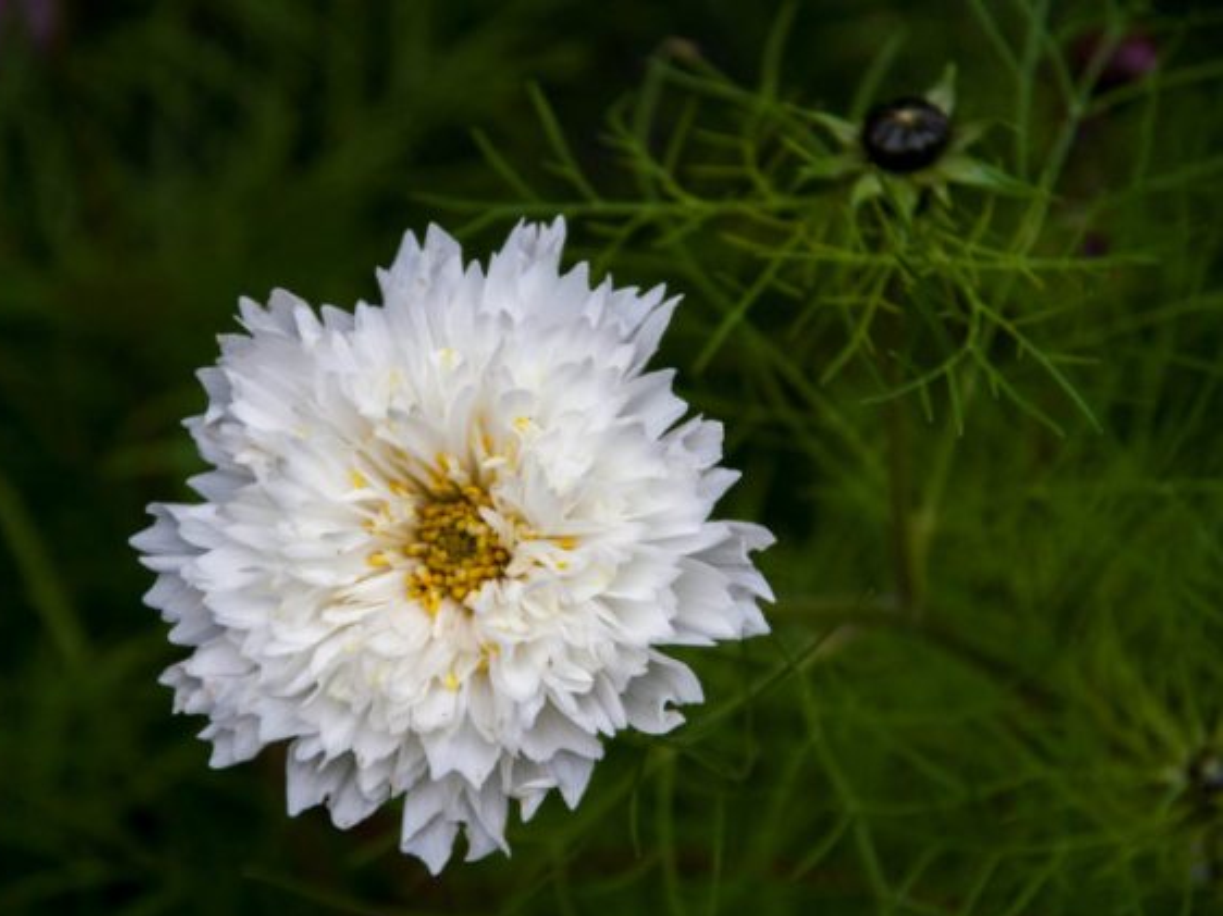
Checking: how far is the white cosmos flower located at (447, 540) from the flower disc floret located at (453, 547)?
Roughly 1 mm.
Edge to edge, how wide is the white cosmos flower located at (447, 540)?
About 69 mm, judging by the image.
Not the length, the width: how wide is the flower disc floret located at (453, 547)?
15 mm wide.
